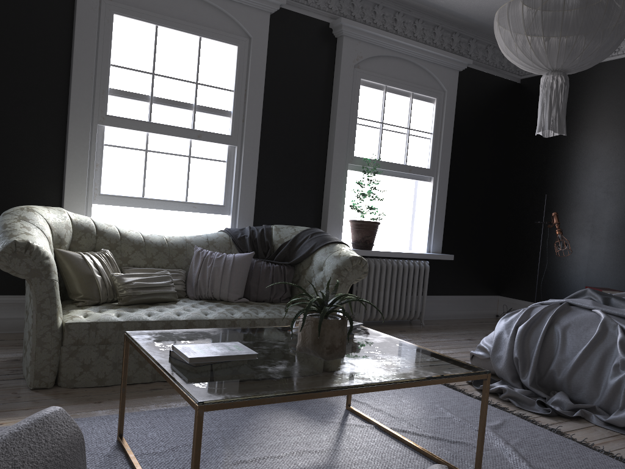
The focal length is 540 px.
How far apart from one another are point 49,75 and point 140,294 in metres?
2.21

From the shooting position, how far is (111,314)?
372 cm

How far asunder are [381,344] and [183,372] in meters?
1.21

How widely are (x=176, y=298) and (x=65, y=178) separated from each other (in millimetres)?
1527

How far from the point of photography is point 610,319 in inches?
156

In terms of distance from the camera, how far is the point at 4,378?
11.7ft

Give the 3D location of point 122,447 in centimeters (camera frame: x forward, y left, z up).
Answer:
(265, 93, -99)

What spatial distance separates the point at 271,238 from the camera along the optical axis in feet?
16.8

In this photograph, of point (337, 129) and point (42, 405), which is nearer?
point (42, 405)

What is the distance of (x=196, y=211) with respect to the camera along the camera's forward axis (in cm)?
548

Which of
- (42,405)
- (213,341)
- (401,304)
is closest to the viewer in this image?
(213,341)

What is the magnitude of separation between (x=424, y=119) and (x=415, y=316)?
8.18ft

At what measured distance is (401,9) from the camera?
21.5 feet

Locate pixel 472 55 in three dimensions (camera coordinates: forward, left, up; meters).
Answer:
(7.30, -2.15, 2.55)

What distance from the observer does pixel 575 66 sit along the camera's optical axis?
10.7 feet

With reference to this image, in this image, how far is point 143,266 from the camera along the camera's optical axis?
4.58m

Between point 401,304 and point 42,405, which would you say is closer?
point 42,405

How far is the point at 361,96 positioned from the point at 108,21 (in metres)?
2.86

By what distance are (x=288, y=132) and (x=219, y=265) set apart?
6.71 feet

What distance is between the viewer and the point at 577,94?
281 inches

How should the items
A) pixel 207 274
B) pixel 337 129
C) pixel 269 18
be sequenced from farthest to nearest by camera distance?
pixel 337 129 → pixel 269 18 → pixel 207 274

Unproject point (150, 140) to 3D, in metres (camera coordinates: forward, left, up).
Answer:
(5.21, 1.56, 1.01)
